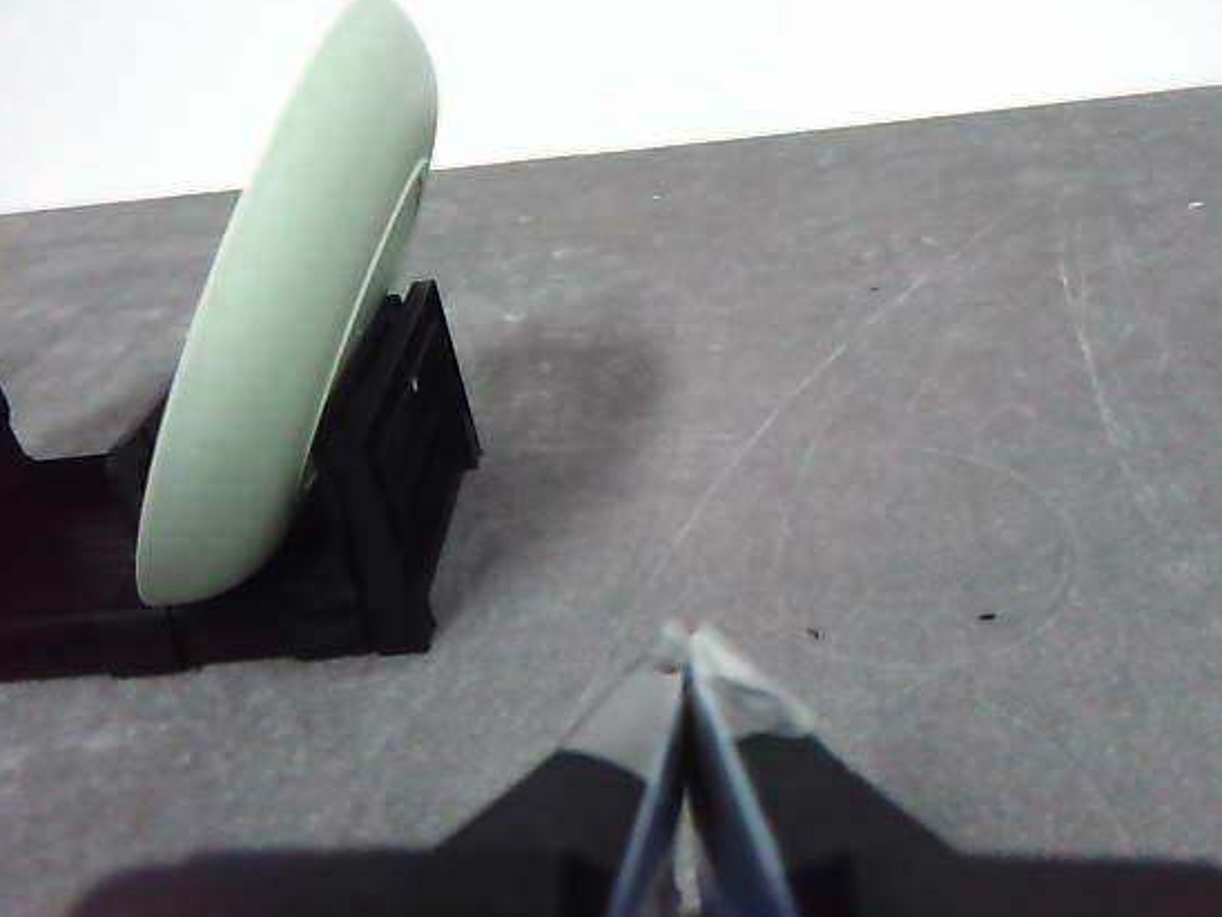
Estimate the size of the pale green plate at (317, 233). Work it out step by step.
Real span ≈ 17.2 cm
Edge pixels: (173, 604), (407, 19)
Apparent span = sqrt((407 - 173)^2 + (604 - 19)^2) = 630 px
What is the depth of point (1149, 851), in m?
0.23
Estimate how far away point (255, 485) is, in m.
0.25
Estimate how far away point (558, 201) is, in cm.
64.9
